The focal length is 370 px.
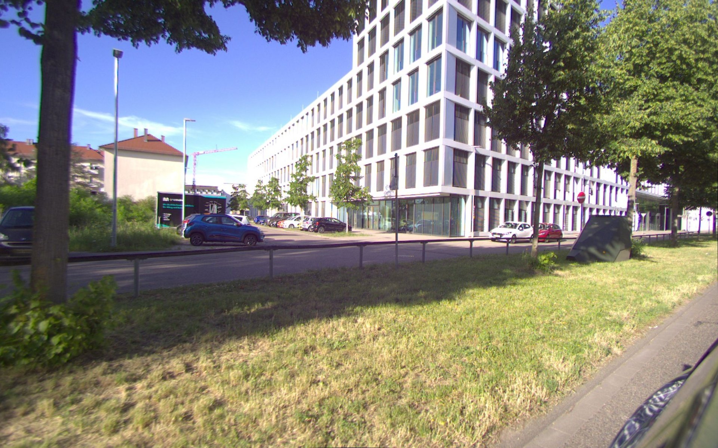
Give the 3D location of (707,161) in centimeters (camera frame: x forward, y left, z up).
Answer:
(2170, -2066, 330)

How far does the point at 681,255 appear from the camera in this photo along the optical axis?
15711 mm

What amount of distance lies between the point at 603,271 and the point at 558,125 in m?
3.93

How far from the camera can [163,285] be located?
6.75 metres

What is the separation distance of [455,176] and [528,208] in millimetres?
12725

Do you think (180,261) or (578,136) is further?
(180,261)

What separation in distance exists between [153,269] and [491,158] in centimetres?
2865

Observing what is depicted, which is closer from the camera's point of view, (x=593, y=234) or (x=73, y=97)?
(x=73, y=97)

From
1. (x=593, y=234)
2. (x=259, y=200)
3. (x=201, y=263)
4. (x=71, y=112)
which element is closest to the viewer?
(x=71, y=112)

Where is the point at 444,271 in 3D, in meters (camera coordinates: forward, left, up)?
(8.87, -2.16, -1.20)

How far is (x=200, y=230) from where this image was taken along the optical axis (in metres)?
17.2

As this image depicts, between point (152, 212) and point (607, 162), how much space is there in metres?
26.4

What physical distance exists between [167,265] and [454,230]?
22981 millimetres

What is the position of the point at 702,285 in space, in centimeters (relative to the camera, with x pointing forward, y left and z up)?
(840, -787, -143)

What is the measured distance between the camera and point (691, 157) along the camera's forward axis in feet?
73.3

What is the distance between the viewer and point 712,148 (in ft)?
66.3

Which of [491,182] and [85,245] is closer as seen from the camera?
[85,245]

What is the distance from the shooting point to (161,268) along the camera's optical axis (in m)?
9.75

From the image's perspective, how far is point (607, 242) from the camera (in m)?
13.2

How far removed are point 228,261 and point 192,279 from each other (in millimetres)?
3428

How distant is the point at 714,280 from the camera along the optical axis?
9390mm

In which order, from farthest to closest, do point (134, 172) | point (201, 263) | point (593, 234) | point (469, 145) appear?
point (134, 172)
point (469, 145)
point (593, 234)
point (201, 263)

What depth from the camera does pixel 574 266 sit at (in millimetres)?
10666
